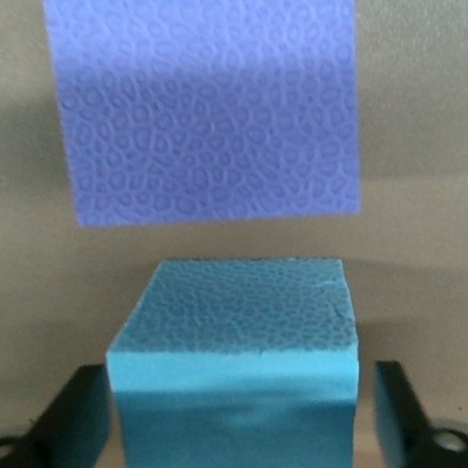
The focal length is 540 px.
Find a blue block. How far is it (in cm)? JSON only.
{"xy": [234, 361], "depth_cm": 12.6}
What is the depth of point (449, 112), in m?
0.159
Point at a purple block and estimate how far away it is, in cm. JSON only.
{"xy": [201, 32], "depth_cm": 15.7}
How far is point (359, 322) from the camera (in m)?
0.177
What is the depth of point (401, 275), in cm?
17.2
